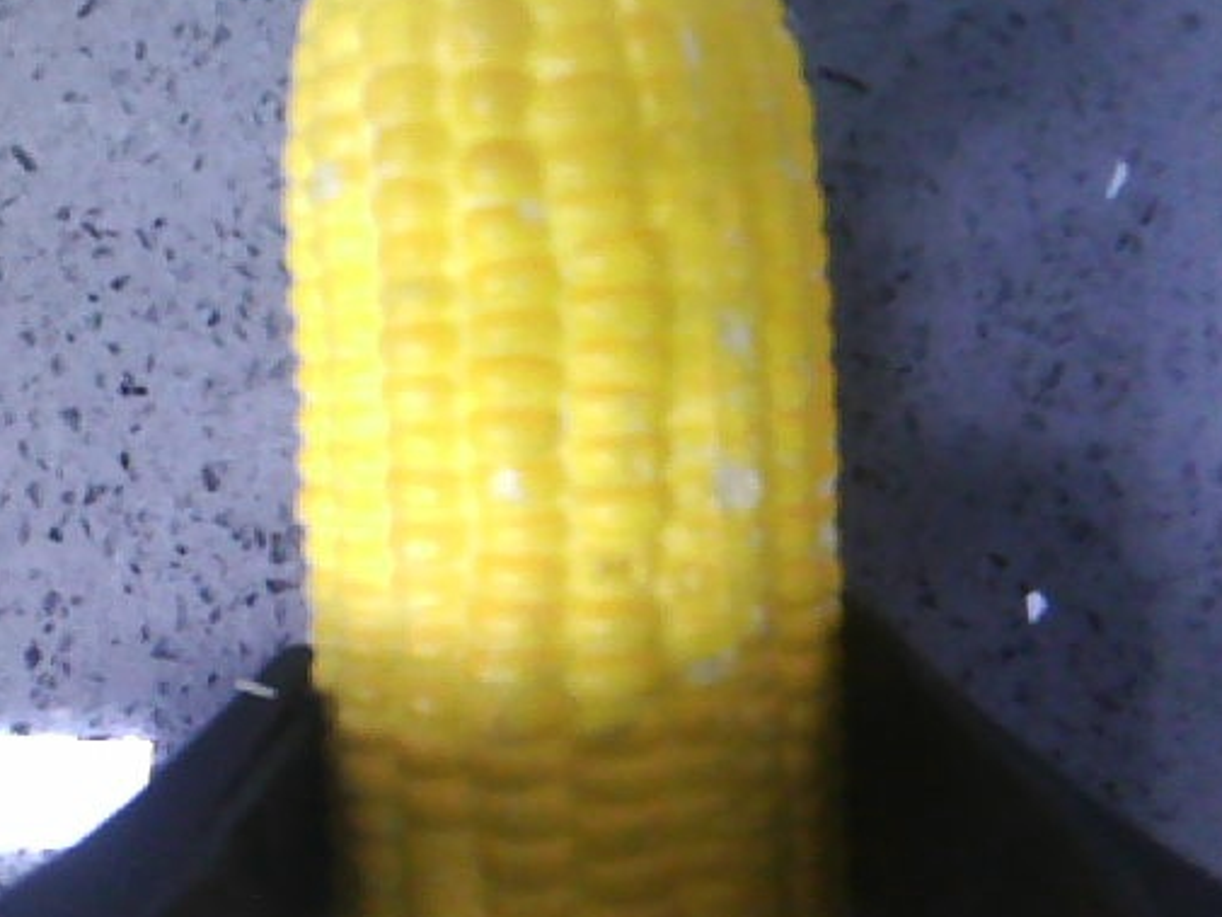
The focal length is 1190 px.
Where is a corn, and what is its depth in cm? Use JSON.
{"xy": [557, 206], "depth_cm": 9.4}
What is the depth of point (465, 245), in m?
0.095
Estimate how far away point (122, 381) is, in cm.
14.0
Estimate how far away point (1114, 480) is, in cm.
14.1
